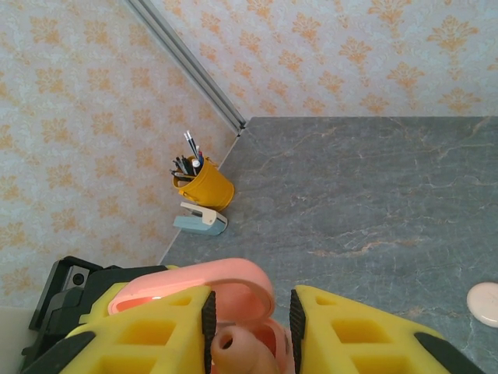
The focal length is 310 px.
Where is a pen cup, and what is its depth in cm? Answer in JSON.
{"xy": [210, 190], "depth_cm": 68.1}
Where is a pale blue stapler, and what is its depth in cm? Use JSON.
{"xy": [205, 221], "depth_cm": 67.2}
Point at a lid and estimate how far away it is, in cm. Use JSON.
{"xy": [241, 284], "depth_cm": 9.5}
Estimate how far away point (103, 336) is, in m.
0.062
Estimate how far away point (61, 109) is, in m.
0.612
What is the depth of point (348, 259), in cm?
48.7
